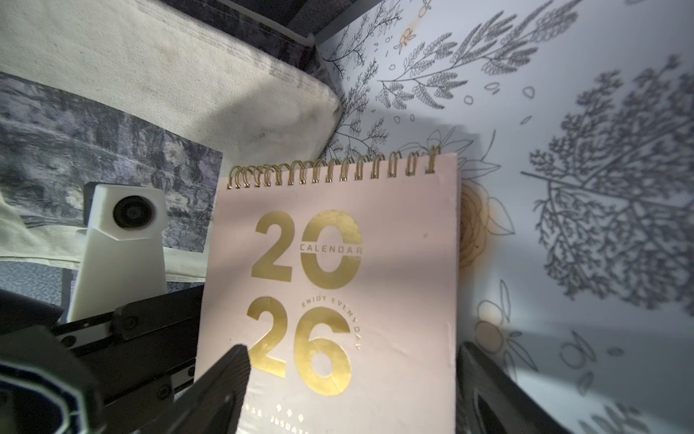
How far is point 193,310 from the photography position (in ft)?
0.542

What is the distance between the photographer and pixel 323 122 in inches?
8.86

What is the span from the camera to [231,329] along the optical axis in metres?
0.135

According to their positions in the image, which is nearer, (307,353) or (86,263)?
(307,353)

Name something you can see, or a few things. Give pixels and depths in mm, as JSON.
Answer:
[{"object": "peach-pink calendar", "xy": [338, 281], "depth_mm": 108}]

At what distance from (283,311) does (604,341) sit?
11.5 centimetres

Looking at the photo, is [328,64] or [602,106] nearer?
[602,106]

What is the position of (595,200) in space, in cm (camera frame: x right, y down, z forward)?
(7.2, -0.5, 7.1)

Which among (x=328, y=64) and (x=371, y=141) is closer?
(x=371, y=141)

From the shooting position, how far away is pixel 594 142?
73 mm

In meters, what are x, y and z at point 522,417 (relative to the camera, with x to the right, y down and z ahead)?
(0.043, 0.046, 0.061)

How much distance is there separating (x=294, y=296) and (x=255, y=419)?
61mm

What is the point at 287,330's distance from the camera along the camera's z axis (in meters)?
0.117

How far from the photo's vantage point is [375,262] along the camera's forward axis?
4.00 inches

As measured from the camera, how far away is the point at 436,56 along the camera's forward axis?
12.9 cm

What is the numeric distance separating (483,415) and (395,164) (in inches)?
3.53

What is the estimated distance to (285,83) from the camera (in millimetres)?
208

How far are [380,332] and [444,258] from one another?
0.121 ft
